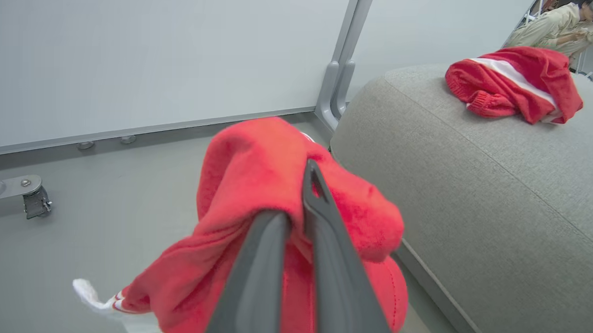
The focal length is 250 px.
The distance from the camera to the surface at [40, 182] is 0.431 m.
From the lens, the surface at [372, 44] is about 0.749 m away.
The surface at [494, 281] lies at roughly 0.350 m from the camera.
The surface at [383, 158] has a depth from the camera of 0.469 m.
